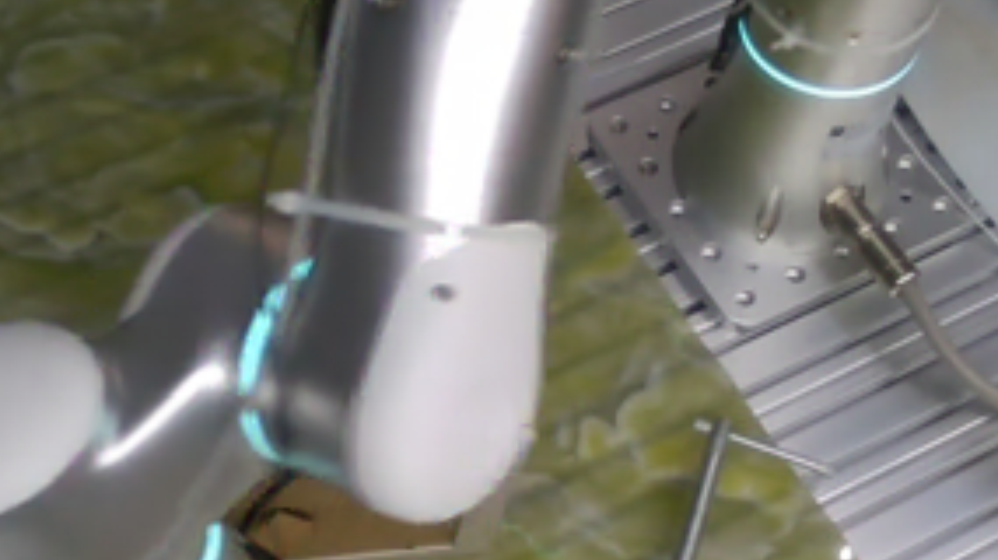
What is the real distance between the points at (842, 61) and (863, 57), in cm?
1.3
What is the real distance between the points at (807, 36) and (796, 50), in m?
0.02
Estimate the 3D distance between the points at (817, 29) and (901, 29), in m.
0.05
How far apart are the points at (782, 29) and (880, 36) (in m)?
0.06
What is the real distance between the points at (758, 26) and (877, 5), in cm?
9.2
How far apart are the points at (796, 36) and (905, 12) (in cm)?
6.9
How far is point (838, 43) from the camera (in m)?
1.04
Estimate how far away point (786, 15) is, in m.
1.04
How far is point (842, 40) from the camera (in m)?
1.04
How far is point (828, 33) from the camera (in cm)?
103.6
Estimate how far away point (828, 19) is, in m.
1.03
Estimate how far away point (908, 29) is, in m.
1.04
